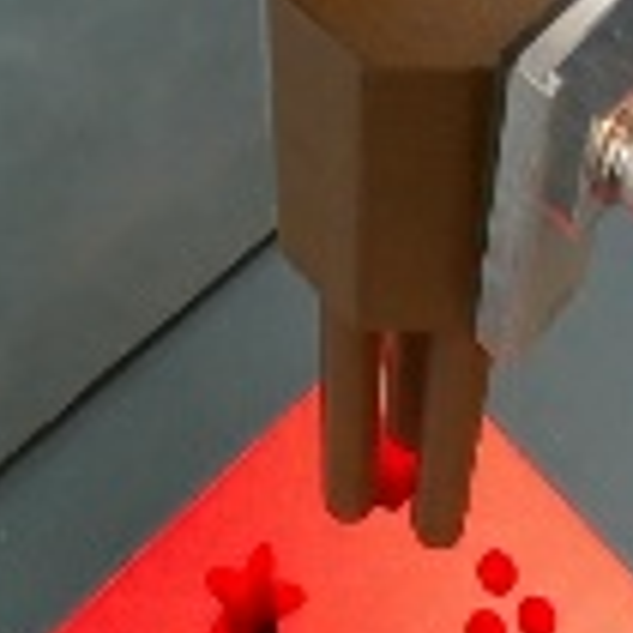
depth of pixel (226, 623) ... 0.357 meters
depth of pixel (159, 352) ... 0.472 meters
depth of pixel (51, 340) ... 0.444 meters
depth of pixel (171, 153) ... 0.474 meters
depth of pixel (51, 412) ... 0.444 meters
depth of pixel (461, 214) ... 0.131 meters
